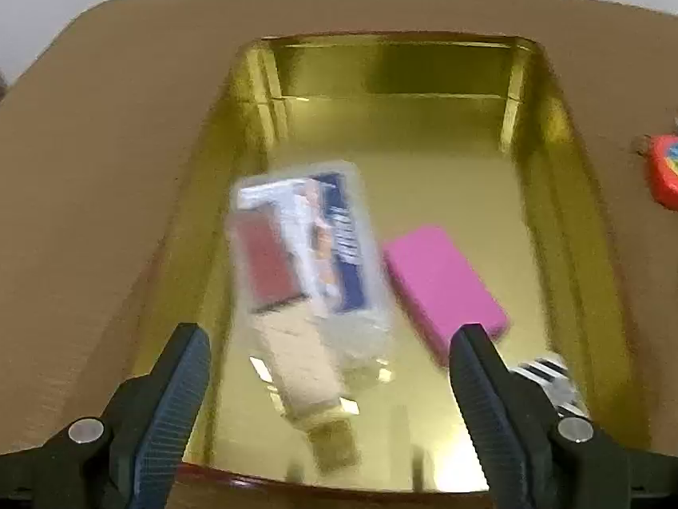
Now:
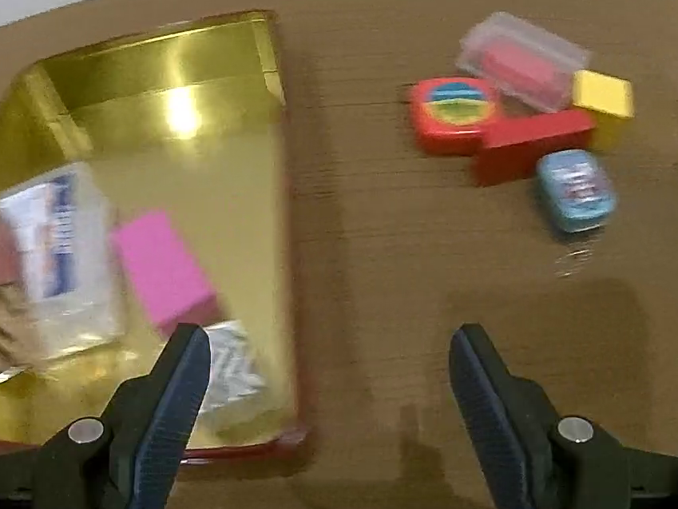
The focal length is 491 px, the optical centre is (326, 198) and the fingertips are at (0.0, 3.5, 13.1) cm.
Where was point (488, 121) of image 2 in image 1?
out of view
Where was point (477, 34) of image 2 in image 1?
out of view
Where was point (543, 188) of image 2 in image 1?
out of view
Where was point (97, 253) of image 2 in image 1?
[377, 267]
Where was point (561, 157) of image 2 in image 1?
out of view
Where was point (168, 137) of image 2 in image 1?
[389, 144]
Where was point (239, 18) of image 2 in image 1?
[504, 41]
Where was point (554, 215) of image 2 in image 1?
out of view
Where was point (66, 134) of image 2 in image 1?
[272, 121]
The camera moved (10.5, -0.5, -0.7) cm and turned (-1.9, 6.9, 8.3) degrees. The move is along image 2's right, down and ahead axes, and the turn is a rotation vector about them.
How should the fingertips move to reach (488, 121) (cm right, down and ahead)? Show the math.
Same point in image 1: out of view, so can't triangulate
Depth by eye ≈ 24.4 cm
Right of the camera ≈ 8.5 cm
Down from the camera ≈ -4.0 cm
Offset = (right, down, depth) − fingertips = (8.5, -4.0, 24.4) − (0.0, 3.5, 13.1) = (8.5, -7.5, 11.3) cm
If I closed now, would that point be between the fingertips? no
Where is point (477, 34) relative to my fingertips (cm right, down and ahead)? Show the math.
Same point in image 1: out of view, so can't triangulate
Depth by eye ≈ 27.1 cm
Right of the camera ≈ 9.0 cm
Down from the camera ≈ -9.7 cm
Offset = (right, down, depth) − fingertips = (9.0, -9.7, 27.1) − (0.0, 3.5, 13.1) = (9.0, -13.2, 14.0) cm
If I closed now, would that point be between the fingertips? no
